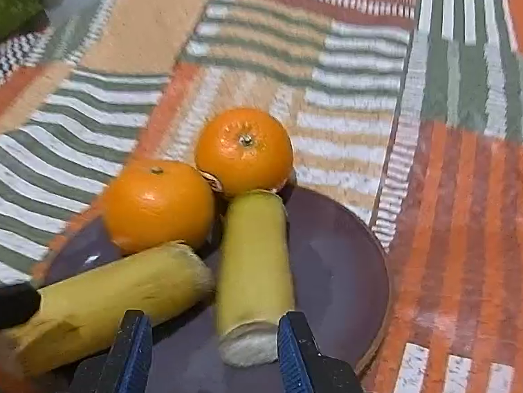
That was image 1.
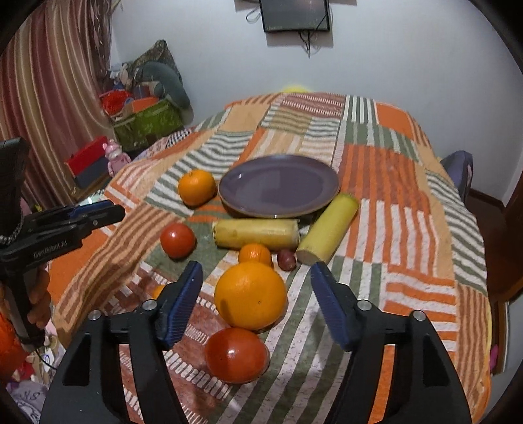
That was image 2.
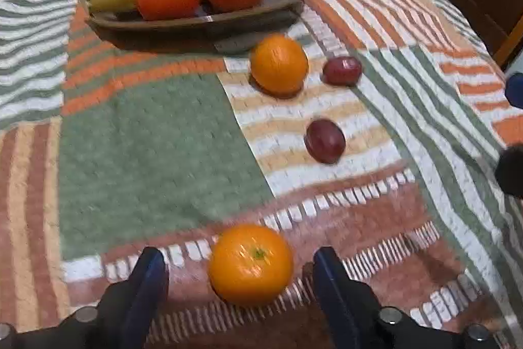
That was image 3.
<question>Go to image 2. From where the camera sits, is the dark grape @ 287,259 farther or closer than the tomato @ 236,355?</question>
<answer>farther</answer>
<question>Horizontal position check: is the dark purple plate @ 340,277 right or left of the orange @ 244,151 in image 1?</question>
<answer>right</answer>
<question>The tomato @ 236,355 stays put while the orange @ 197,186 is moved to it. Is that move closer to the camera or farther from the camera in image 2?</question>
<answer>closer</answer>
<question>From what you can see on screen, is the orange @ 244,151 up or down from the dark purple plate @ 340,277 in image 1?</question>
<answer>up</answer>
